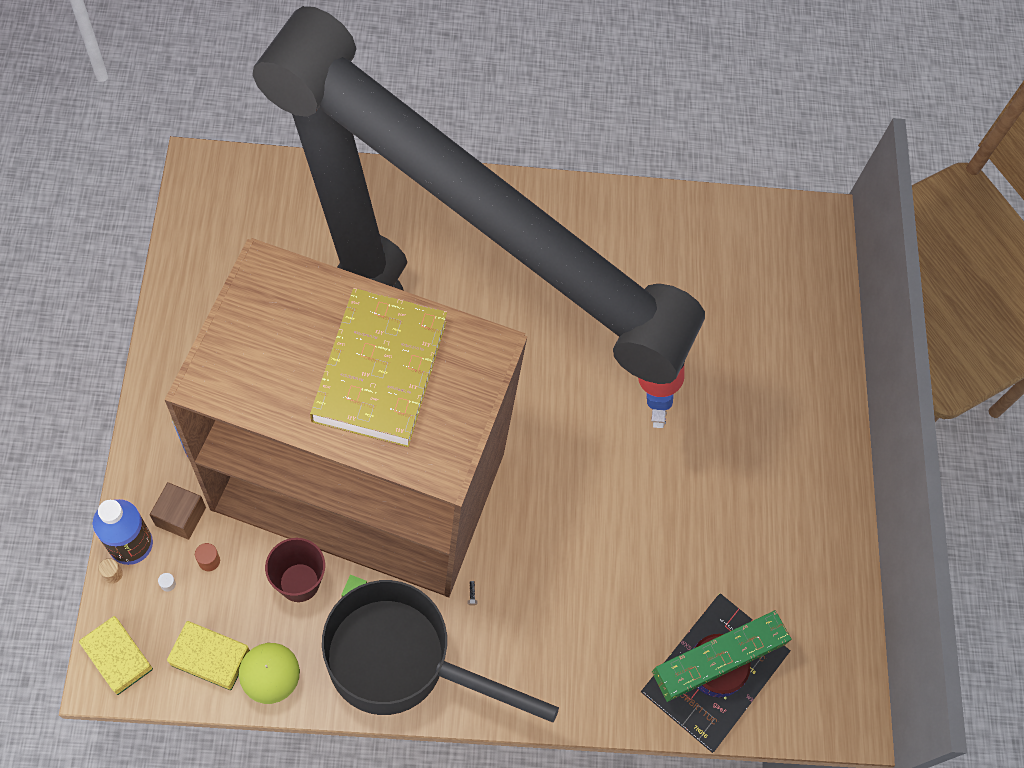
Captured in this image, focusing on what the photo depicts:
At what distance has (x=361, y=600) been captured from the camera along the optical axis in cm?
182.3

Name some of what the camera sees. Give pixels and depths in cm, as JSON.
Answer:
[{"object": "sponge", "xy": [115, 655], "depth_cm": 176.9}, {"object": "box", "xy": [721, 655], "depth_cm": 178.2}]

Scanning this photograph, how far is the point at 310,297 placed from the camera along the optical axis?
5.246 ft

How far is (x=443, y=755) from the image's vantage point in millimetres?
2474

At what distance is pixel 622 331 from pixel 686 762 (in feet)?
3.970

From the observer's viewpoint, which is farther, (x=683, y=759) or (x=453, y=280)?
(x=683, y=759)

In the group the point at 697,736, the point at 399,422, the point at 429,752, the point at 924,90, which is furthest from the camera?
the point at 924,90

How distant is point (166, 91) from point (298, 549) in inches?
64.12

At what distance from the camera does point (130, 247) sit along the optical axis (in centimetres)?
287.7

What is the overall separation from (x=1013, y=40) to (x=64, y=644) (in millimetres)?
2714

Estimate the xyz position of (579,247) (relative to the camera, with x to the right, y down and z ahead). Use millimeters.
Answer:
(84, -170, 1597)

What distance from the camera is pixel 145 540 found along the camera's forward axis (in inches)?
71.73

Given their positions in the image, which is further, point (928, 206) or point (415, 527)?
point (928, 206)

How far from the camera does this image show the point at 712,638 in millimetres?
1827

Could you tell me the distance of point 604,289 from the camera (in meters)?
1.599

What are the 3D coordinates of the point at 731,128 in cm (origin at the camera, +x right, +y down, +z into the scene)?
(53.7, -62.6, 314.4)

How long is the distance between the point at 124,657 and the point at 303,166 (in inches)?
33.71

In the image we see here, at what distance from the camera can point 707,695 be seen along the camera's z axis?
182.8 centimetres
